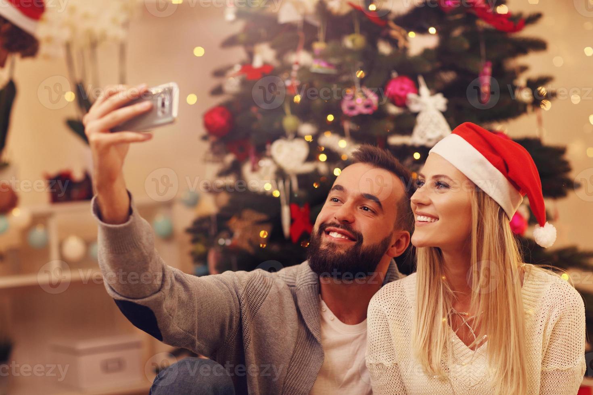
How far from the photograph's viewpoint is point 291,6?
2131 millimetres

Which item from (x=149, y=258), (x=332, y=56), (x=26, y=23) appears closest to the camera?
(x=149, y=258)

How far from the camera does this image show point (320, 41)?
213 cm

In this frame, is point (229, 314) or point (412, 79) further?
point (412, 79)

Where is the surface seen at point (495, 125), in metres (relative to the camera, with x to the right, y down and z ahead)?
(0.73, -0.27, 2.23)

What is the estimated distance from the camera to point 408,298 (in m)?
1.45

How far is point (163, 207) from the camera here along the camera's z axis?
3076 millimetres

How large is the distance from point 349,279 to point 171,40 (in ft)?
7.42

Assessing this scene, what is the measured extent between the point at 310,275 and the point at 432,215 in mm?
382

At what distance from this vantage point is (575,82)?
322 cm

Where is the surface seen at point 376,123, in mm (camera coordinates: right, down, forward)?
(259, -239, 1948)

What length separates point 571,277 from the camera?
220cm

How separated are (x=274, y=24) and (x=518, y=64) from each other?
2.99 feet

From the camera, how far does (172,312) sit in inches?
47.1

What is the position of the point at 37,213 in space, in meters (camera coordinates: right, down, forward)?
(-1.19, 0.07, 2.77)

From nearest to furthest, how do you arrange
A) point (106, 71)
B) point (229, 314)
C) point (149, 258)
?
point (149, 258) < point (229, 314) < point (106, 71)

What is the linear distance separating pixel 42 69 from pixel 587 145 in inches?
113

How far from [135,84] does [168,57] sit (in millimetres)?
268

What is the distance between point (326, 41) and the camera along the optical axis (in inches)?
87.0

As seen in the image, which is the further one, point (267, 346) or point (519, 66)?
point (519, 66)

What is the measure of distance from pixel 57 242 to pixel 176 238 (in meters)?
0.58

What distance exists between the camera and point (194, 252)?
2303 mm

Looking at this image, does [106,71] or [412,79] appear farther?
[106,71]
